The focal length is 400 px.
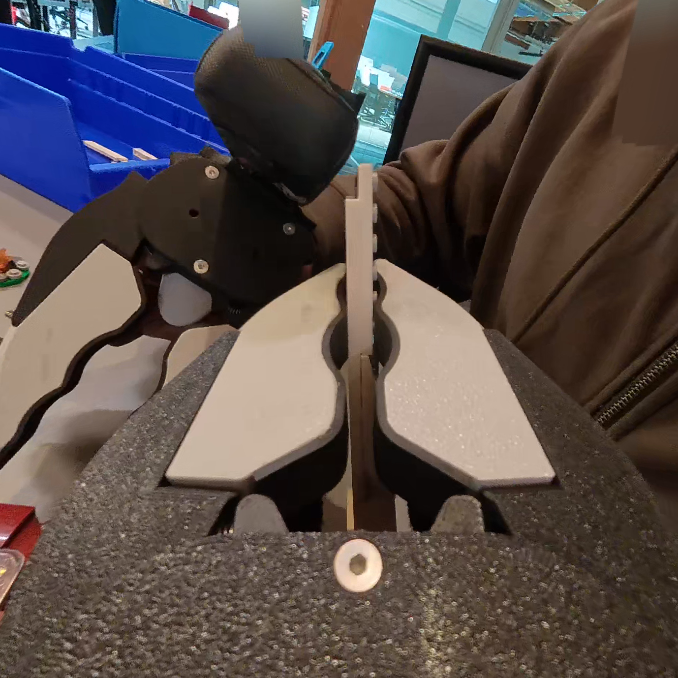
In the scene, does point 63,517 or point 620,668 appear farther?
point 63,517

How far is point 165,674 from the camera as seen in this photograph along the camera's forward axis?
47mm

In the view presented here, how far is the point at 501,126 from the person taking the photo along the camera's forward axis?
0.973 feet

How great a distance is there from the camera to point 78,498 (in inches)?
2.63

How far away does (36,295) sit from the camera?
14.9cm

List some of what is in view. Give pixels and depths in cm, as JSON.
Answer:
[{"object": "pale studded plate", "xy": [359, 232], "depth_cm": 9.5}, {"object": "blue bin", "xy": [16, 109], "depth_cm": 32.0}]

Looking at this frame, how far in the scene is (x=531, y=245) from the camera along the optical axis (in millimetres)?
265

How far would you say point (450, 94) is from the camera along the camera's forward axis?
26.49 inches

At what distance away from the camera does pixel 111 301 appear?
157 millimetres

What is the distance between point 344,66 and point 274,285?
1.705 metres

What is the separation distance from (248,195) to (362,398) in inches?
4.55

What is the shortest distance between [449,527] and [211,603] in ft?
0.105

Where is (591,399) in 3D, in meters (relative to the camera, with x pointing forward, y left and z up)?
(0.220, -0.143, -0.031)

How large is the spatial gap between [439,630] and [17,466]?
0.683 ft

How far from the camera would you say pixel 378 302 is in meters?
0.106

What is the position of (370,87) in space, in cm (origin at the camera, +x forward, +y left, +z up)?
(405.0, -36.2, 281.1)
